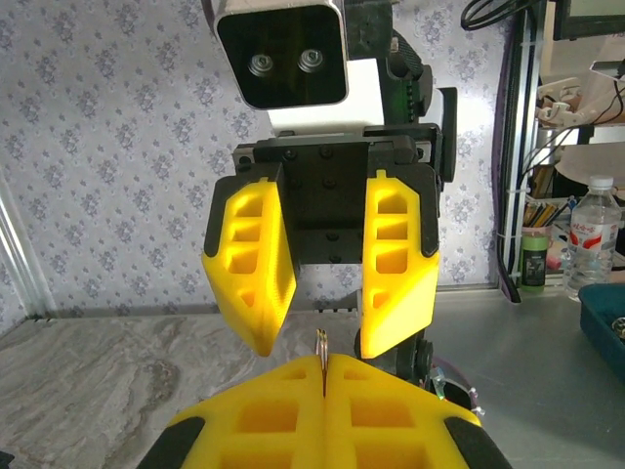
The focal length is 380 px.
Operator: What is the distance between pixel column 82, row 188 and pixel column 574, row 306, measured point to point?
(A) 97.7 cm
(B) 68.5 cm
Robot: (A) 97.7 cm
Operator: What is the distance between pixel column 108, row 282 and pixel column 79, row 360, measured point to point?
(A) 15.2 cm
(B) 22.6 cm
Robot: (B) 22.6 cm
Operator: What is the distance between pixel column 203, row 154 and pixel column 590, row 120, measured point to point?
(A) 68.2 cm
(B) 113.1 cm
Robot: (A) 68.2 cm
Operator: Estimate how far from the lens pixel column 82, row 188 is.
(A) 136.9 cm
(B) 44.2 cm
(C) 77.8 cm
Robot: (C) 77.8 cm
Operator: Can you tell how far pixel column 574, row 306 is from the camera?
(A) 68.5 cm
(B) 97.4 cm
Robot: (A) 68.5 cm
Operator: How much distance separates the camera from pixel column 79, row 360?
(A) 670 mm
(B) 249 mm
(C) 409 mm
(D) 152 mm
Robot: (A) 670 mm
